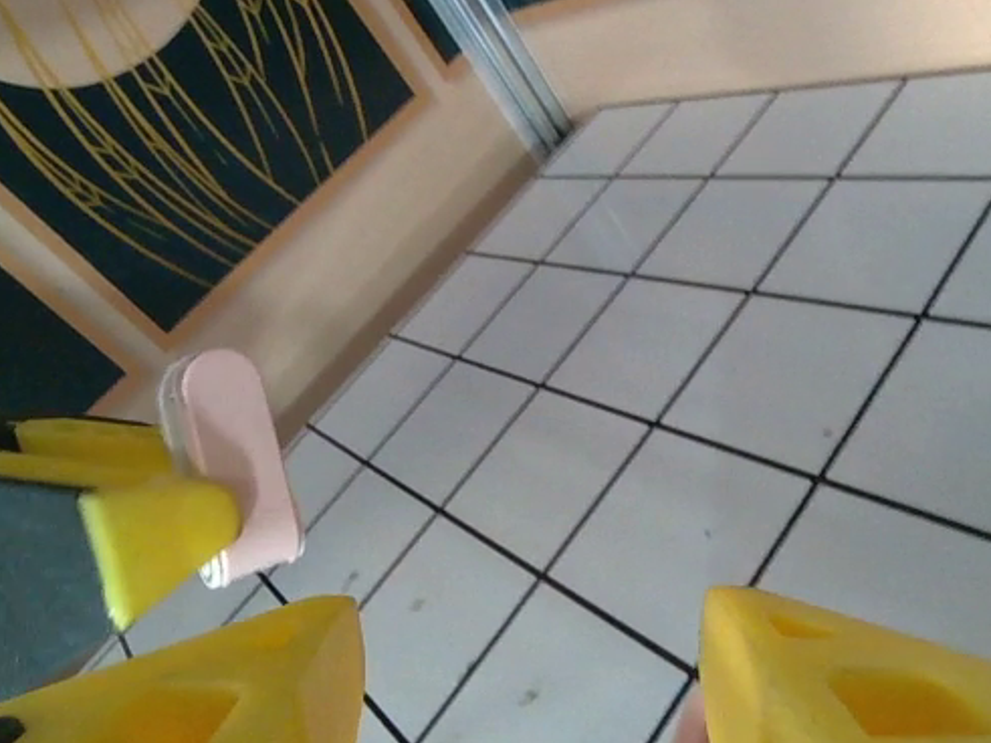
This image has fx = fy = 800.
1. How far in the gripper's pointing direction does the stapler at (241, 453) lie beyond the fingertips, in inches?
About 4.6 in, forward only.
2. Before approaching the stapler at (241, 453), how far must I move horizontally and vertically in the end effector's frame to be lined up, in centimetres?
Move the gripper 7.7 cm to the left and 5.5 cm down.
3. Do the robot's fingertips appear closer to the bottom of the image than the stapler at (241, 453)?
Yes.
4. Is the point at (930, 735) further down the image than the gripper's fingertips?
Yes.
